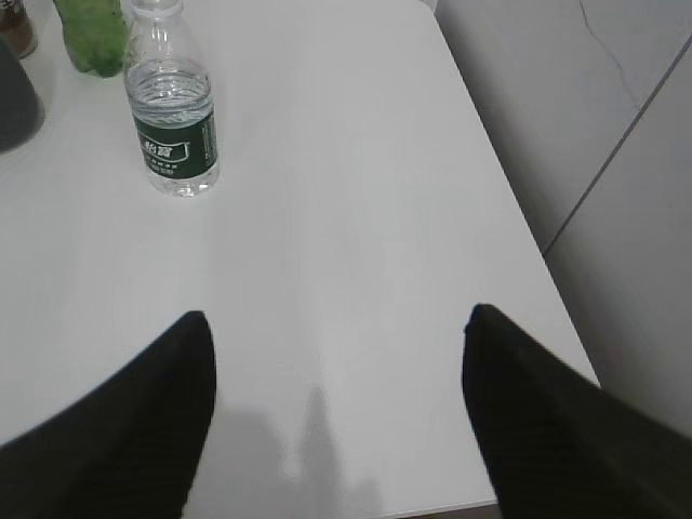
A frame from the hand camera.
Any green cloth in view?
no

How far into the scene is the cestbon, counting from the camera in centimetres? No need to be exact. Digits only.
39

